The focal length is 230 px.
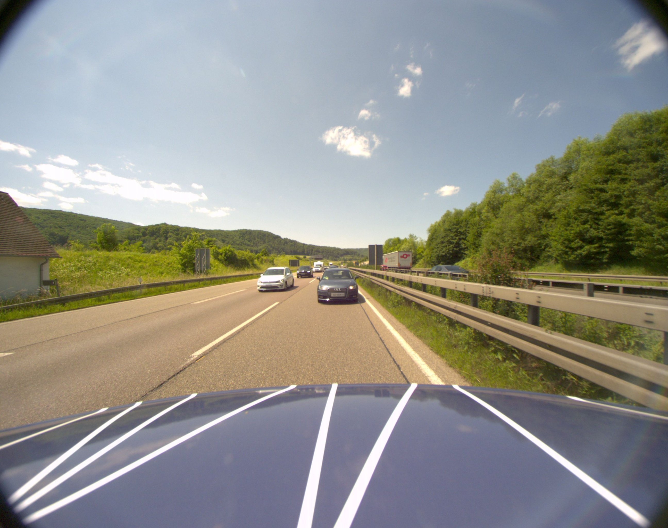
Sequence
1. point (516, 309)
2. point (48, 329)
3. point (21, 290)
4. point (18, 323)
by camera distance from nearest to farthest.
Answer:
point (516, 309) < point (48, 329) < point (18, 323) < point (21, 290)

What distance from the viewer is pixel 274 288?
1456cm

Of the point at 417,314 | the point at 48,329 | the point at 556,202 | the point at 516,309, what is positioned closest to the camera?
the point at 516,309

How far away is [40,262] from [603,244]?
42674mm

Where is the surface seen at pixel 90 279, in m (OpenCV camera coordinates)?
(-22.87, 1.21, 21.91)

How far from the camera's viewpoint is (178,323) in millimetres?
7382

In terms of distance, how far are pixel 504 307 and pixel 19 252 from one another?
75.1 feet

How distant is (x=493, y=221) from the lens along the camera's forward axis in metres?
36.1

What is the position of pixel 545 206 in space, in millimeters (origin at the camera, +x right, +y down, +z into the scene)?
(25326, -7265, 28192)

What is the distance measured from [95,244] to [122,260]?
27.0 feet

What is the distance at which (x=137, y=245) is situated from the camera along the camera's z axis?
37.2 metres

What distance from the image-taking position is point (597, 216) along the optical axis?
69.4 feet

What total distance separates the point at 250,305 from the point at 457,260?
159 feet

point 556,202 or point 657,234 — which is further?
point 556,202

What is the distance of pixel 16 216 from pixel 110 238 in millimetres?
19152

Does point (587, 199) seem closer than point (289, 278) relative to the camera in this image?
No

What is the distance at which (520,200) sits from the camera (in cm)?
3143

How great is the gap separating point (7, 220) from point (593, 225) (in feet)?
144

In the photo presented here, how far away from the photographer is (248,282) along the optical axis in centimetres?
2501

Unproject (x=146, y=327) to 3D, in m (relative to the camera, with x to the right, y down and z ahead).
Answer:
(-5.63, 1.81, 7.00)

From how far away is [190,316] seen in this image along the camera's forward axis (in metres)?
8.44

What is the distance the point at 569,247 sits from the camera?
78.2 ft

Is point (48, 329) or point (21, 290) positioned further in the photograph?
point (21, 290)
